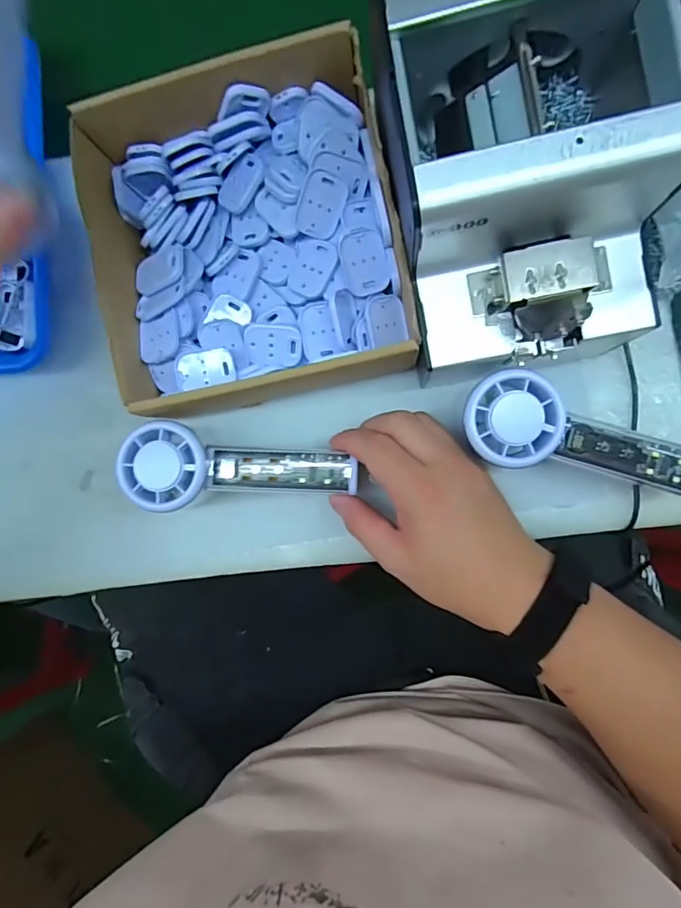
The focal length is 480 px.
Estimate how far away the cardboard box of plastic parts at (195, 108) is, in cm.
31.4
